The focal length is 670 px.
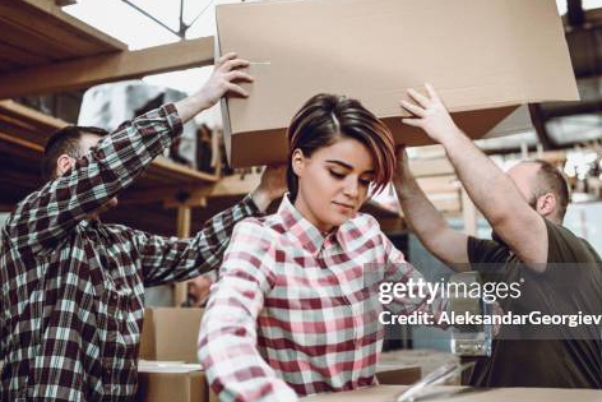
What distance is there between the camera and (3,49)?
9.62 feet

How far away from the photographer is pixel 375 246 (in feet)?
5.10

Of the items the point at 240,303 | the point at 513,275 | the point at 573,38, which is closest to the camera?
the point at 240,303

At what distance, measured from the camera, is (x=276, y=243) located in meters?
1.31

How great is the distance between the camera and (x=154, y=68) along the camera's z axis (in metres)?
2.84

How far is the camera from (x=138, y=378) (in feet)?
6.72

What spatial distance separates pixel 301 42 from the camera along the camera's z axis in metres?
1.70

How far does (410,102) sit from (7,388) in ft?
4.46

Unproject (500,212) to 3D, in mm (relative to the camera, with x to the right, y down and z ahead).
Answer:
(522, 30, 1748)

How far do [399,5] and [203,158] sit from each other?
5411 millimetres

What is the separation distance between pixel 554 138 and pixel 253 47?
461 inches

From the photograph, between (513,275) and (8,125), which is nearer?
(513,275)

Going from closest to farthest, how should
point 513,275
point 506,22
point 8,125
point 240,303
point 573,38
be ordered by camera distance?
point 240,303
point 506,22
point 513,275
point 8,125
point 573,38

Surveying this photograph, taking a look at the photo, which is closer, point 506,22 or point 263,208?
point 506,22

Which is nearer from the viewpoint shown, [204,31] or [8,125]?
[8,125]

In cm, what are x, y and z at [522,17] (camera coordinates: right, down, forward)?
(56, -47, 171)

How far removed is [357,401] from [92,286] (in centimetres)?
107

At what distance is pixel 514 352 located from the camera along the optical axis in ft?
6.30

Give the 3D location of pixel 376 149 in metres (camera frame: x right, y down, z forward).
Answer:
(0.16, -0.11, 1.42)

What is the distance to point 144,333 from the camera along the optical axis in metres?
3.54

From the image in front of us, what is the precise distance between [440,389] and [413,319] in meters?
0.43

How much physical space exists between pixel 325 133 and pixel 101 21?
24.0 ft

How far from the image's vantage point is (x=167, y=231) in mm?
9627
